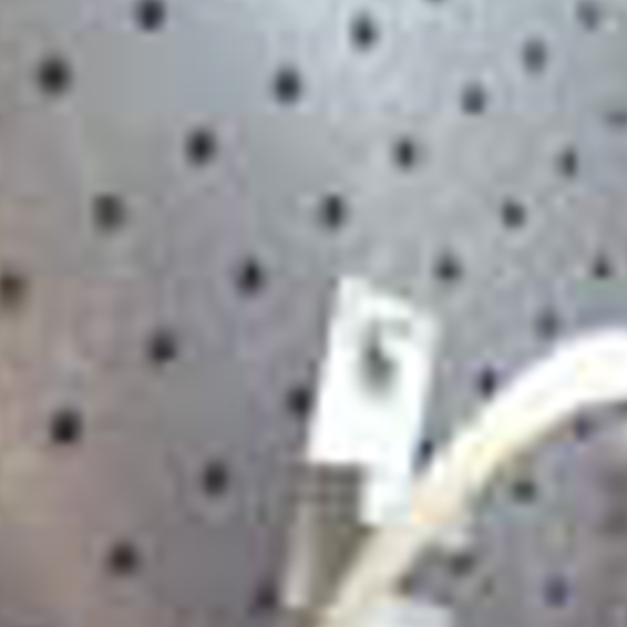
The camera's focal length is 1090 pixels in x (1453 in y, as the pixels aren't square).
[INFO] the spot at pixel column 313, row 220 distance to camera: 0.25 meters
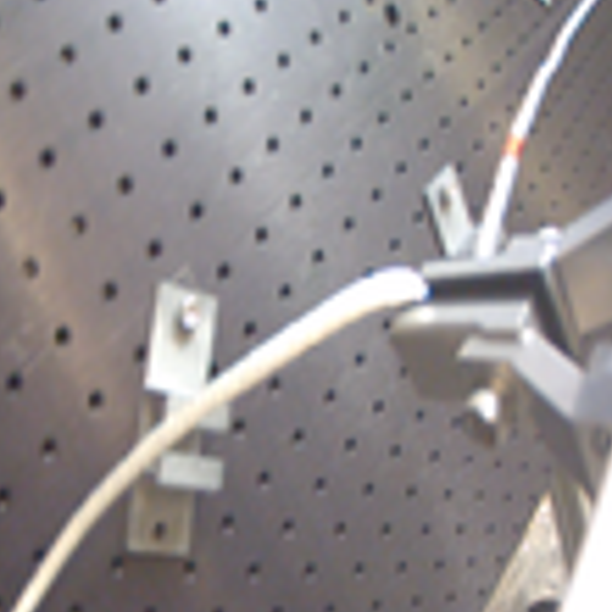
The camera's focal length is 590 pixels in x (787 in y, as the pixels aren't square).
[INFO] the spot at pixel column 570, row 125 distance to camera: 0.46 meters
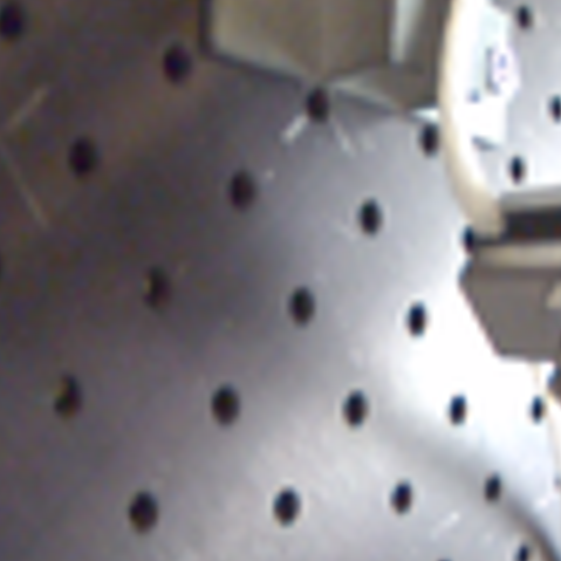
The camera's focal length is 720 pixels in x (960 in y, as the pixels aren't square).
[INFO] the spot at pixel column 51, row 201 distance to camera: 0.13 meters
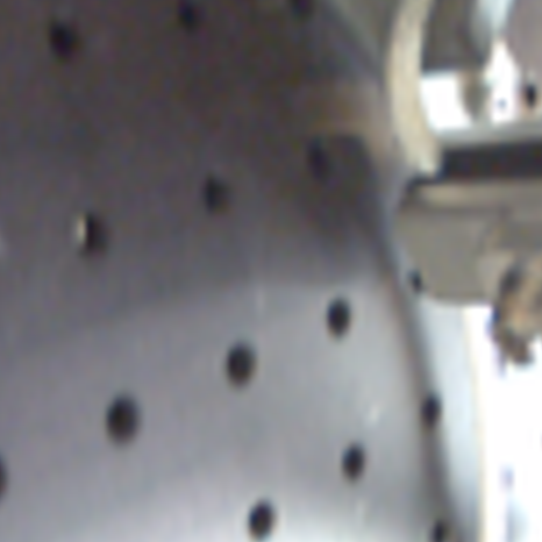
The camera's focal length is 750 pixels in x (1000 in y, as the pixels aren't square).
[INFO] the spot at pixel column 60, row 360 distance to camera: 0.12 meters
